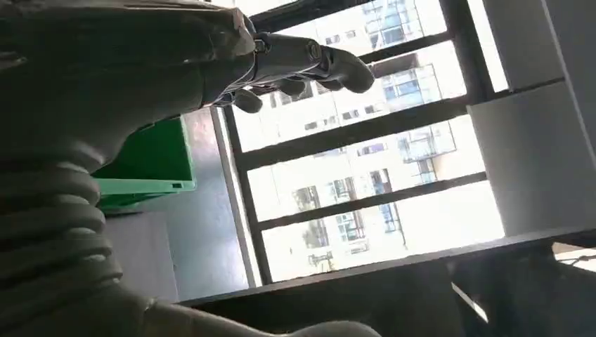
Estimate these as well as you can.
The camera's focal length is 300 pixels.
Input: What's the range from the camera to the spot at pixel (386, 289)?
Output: 0.362 metres
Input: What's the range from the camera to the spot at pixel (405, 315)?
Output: 0.355 metres
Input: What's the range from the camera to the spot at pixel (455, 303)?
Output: 0.344 metres
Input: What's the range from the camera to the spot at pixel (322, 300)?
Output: 0.381 metres
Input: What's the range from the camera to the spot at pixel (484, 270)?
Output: 0.341 metres
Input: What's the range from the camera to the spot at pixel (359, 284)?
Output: 0.373 metres
